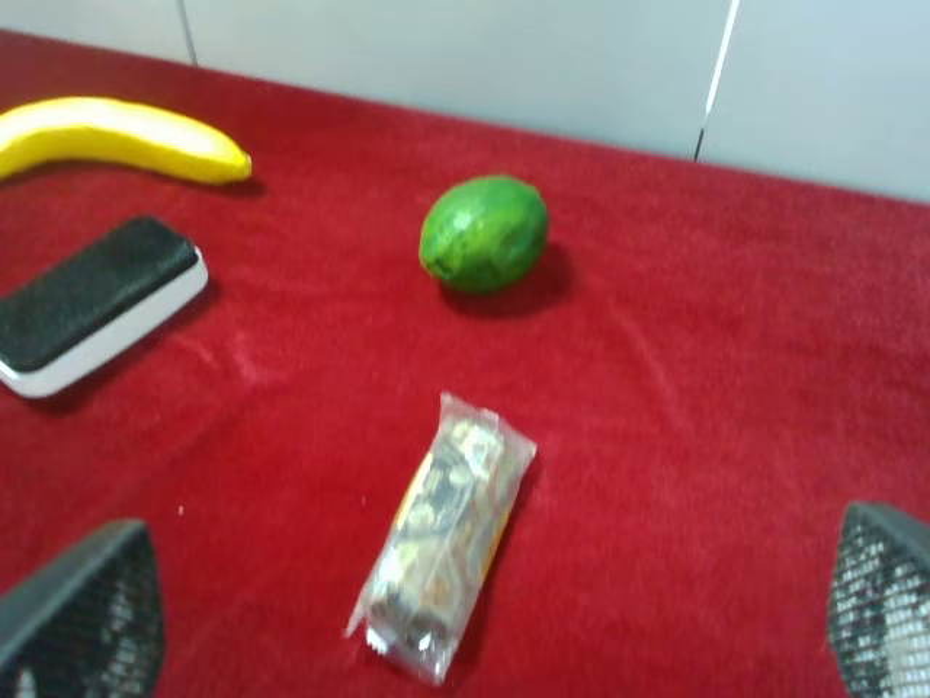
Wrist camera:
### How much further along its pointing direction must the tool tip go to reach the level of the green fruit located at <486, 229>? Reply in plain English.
The approach-axis offset between the TCP and the green fruit located at <486, 229> is 40 cm.

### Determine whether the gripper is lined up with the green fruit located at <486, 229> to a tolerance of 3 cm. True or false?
false

